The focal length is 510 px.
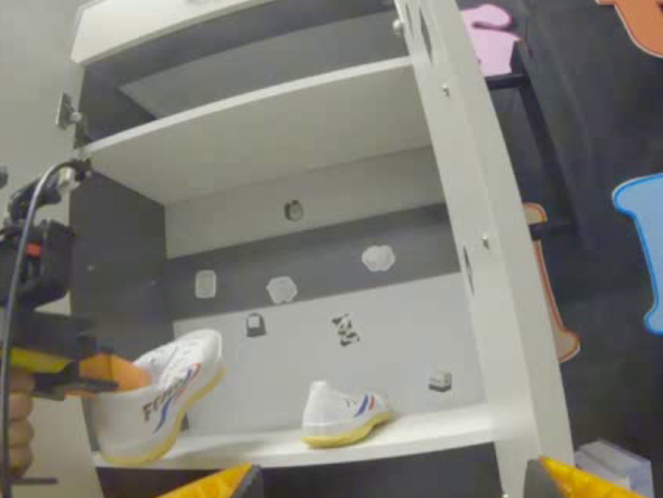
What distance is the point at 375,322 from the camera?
74.8cm

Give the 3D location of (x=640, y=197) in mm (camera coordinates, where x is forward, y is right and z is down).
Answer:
(764, 551, -110)

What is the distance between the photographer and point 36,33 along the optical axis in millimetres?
542

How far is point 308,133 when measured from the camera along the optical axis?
28.01 inches

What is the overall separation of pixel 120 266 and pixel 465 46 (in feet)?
2.106

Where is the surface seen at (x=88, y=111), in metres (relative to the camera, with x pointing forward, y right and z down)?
(0.665, -0.375, -0.235)

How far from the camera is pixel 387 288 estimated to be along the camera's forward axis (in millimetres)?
755

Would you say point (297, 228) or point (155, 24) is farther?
point (297, 228)

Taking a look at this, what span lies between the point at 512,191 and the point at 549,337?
2.90 inches

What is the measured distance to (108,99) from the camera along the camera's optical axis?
72.3 centimetres

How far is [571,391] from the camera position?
76.8 cm

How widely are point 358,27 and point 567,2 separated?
0.551 meters

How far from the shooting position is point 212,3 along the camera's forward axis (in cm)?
61.5

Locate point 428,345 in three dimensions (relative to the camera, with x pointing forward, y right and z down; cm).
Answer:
(71.7, 14.3, 16.4)

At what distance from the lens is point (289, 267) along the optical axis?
2.649 feet

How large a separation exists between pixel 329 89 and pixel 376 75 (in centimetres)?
6.3

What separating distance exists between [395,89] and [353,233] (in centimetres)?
27.7

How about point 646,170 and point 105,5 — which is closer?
point 105,5

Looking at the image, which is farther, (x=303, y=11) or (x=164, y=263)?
(x=164, y=263)

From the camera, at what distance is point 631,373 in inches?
28.67

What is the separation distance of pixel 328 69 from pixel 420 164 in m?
0.248
